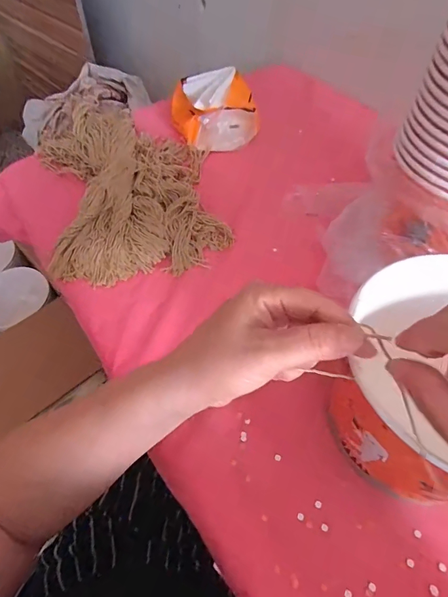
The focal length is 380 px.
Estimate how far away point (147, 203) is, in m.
0.498
